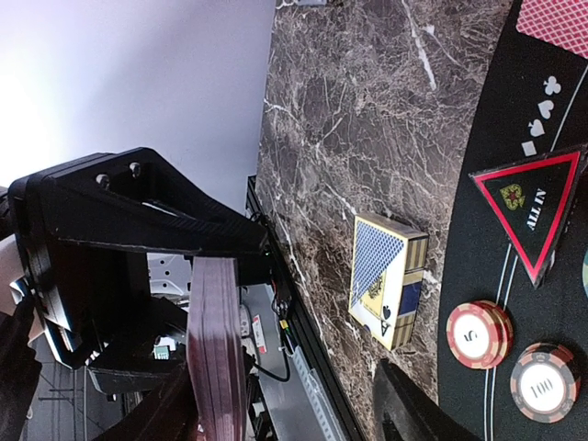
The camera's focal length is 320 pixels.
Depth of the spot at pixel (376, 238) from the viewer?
Maybe 0.223 m.
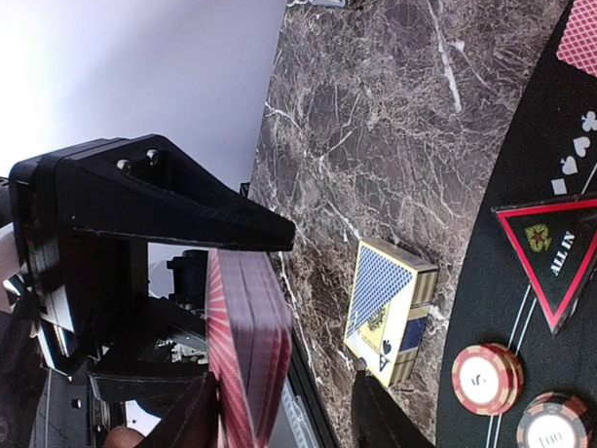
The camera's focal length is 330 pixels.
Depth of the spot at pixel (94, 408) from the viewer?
Maybe 3.954 m.
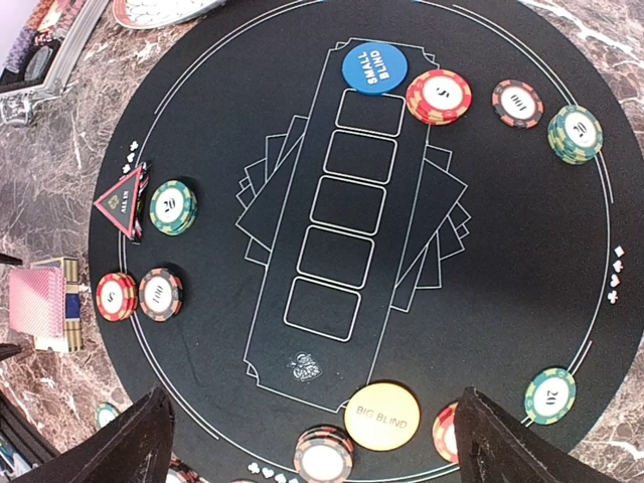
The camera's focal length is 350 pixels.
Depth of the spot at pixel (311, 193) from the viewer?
Maybe 0.235 m.
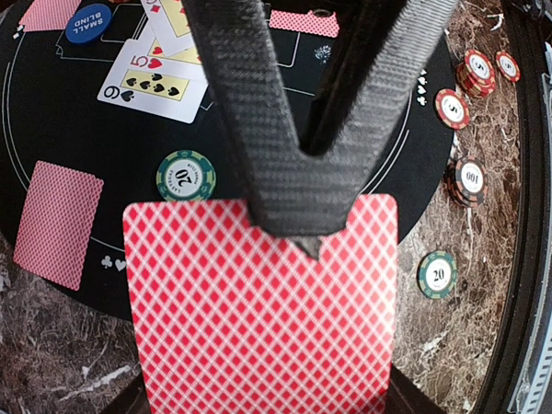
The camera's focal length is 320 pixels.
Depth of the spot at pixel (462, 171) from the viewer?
Maybe 0.235 m.
